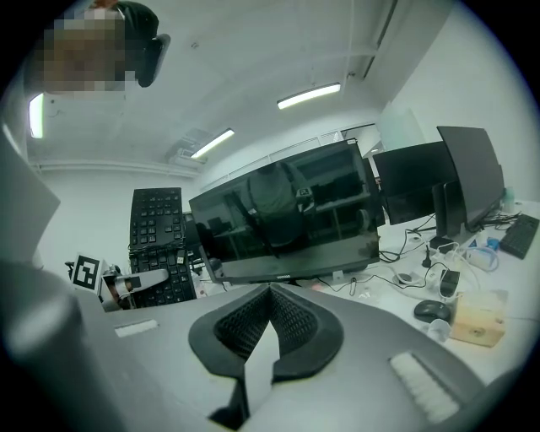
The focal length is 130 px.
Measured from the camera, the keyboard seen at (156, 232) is 0.22 m away.
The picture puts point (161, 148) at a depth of 2.17 m.
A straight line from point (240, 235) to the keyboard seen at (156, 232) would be 0.25 m long.
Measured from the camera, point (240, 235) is 0.42 m away.
